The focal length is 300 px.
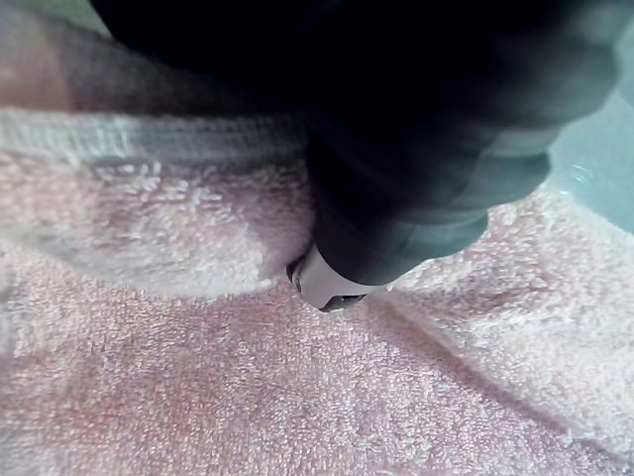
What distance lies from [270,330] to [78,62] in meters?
0.12

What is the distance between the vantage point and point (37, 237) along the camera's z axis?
91 mm

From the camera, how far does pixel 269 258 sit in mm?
92

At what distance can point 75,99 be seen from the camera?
0.298ft

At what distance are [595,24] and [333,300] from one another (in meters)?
0.08

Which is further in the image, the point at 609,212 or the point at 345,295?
the point at 609,212

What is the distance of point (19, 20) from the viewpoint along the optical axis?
3.37 inches

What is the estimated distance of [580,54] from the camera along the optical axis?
4.3cm

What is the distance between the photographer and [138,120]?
0.09 metres

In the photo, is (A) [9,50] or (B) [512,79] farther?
(A) [9,50]

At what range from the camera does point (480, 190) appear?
62mm

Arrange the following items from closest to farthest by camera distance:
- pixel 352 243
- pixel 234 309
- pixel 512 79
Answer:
pixel 512 79 → pixel 352 243 → pixel 234 309

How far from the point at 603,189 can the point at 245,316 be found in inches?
7.67

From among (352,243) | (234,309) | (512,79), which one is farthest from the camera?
(234,309)

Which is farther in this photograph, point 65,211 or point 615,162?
point 615,162

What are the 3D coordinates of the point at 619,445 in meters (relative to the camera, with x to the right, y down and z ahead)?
(0.131, 0.087, 0.131)

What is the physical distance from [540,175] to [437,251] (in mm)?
28

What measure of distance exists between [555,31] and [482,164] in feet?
0.07

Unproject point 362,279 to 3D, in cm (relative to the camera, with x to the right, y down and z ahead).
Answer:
(1.0, 0.8, 7.9)

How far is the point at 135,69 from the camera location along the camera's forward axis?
0.10 m

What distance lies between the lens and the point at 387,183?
6.6 cm

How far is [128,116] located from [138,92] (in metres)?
0.01

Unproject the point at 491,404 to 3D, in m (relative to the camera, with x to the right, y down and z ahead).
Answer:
(0.076, 0.071, 0.137)
